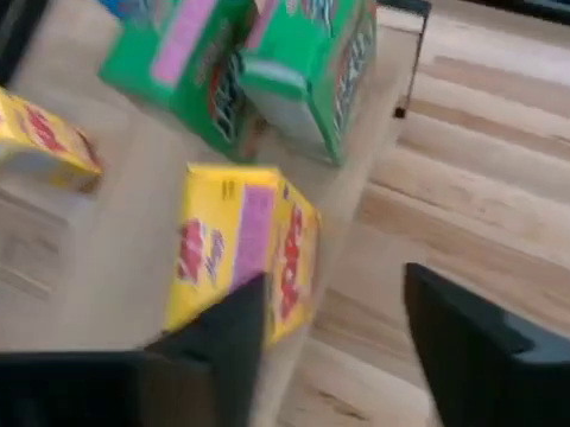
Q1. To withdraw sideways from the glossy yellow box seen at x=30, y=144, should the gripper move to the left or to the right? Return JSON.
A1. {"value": "right"}

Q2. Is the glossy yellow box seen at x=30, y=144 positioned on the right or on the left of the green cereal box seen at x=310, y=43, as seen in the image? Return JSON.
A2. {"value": "left"}

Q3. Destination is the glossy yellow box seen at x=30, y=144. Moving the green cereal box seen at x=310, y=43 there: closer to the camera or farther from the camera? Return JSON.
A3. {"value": "farther"}

